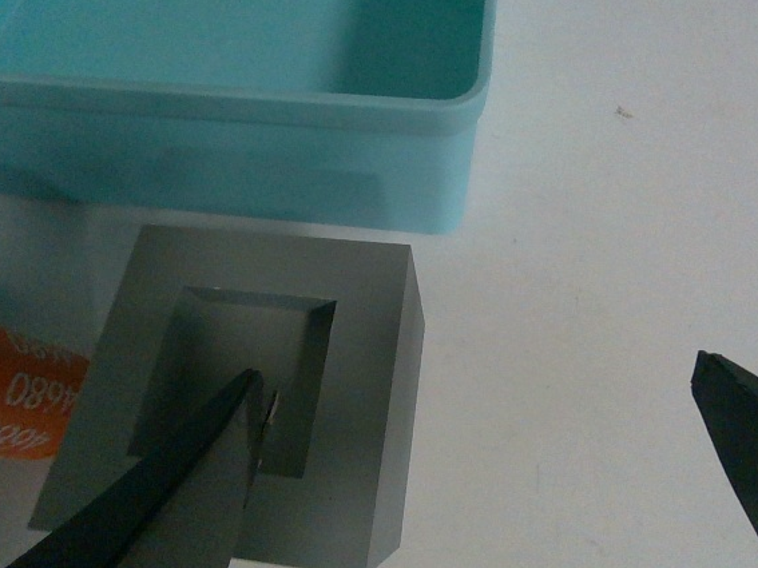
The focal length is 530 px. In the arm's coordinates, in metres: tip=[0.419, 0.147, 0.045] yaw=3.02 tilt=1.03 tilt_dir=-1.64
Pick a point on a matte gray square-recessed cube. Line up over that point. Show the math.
Matte gray square-recessed cube: pixel (366, 357)
Where the gripper would land: (456, 466)
Gap right in the picture ≈ -0.025 m
Gap up in the picture ≈ 0.019 m
Picture right, in the arm's axes = (cos(yaw), sin(yaw)) = (cos(3.02), sin(3.02)) = (-0.993, 0.121)
Picture up, in the arm's axes = (-sin(yaw), cos(yaw)) = (-0.121, -0.993)
Move = gap right · picture right + gap up · picture up = -0.025 · (-0.993, 0.121) + 0.019 · (-0.121, -0.993) = (0.023, -0.022) m
New position = tip + move = (0.419, 0.147) + (0.023, -0.022) = (0.442, 0.125) m
Distance to move = √(0.023² + (-0.022)²) = 0.032 m
Already lined up (within 0.02 m)? 0.032 ≥ 0.02, so no
